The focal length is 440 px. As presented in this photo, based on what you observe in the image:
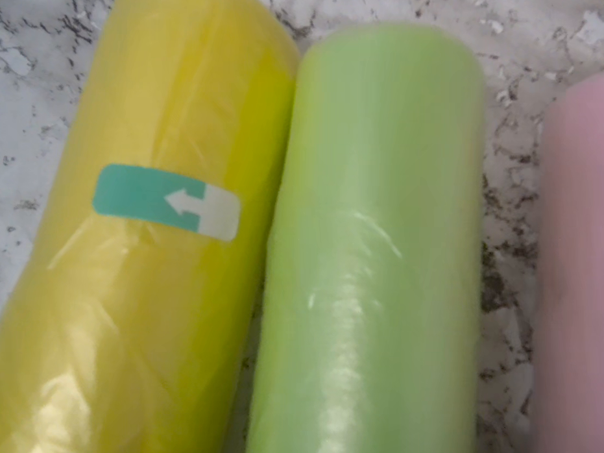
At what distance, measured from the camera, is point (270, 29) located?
4.19 inches

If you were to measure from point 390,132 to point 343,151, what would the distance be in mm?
10

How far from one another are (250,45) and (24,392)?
79mm

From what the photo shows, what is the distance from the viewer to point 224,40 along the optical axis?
10.0 centimetres

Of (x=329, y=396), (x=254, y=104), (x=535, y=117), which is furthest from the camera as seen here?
(x=535, y=117)

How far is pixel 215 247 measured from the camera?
94 mm

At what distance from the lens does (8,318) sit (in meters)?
0.090

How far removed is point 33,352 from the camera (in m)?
0.084

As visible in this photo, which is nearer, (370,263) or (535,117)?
(370,263)

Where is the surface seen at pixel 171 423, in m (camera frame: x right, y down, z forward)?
(-0.025, 0.036, 0.086)

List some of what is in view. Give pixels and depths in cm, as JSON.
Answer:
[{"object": "green roll", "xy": [375, 279], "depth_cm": 8.1}]

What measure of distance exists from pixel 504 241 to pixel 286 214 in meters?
0.067

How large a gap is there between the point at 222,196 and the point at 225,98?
2.0cm

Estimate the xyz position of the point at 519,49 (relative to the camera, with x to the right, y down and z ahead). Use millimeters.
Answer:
(69, -52, 137)

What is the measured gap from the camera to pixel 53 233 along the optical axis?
0.091 meters

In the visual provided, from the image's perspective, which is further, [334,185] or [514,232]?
[514,232]

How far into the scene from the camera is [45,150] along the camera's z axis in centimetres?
15.2

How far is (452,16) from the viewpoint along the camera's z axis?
0.469ft
